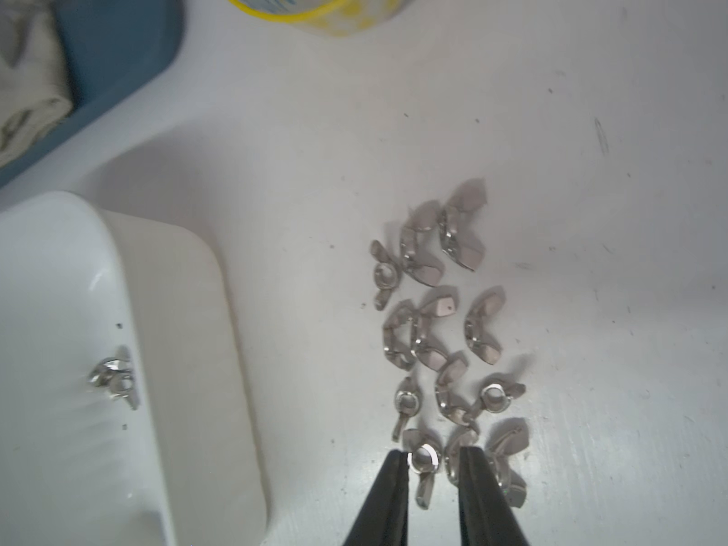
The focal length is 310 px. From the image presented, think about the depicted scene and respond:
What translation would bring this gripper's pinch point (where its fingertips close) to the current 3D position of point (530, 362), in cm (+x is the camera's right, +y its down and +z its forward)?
(6.6, -1.2, 5.0)

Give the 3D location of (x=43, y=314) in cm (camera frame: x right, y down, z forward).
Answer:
(-22.6, 2.8, 24.7)

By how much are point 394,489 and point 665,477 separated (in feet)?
0.468

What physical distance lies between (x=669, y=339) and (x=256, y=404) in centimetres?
22.9

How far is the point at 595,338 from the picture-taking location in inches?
5.11

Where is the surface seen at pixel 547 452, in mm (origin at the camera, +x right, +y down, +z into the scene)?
(91, 83, 139)

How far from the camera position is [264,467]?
0.209 metres

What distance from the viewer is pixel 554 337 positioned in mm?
137

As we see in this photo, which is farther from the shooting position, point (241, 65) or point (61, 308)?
point (61, 308)

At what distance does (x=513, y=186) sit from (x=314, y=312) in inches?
5.05

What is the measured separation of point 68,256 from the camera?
0.818 feet

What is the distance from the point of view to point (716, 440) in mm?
112

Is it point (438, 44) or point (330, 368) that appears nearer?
point (438, 44)

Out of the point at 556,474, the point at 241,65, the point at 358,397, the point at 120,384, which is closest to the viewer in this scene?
the point at 556,474

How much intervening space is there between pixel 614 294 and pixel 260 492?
23.5cm

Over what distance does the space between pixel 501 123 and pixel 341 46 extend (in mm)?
98

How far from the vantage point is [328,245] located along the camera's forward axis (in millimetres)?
184

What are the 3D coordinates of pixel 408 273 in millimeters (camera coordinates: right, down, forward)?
(25, 1, 162)

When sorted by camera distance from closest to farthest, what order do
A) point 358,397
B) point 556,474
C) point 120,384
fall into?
point 556,474 → point 358,397 → point 120,384

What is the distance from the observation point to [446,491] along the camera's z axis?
16.0 cm

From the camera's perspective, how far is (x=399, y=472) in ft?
0.251

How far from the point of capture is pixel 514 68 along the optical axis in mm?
141

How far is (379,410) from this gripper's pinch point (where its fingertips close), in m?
0.085

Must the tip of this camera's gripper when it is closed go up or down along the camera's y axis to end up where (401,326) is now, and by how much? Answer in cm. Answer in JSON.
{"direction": "up", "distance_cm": 2.6}

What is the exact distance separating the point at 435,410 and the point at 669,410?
0.105 meters

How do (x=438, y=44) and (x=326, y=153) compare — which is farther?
(x=326, y=153)

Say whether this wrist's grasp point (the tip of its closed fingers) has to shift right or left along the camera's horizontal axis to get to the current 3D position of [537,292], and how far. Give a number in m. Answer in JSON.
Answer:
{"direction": "right", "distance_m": 0.068}
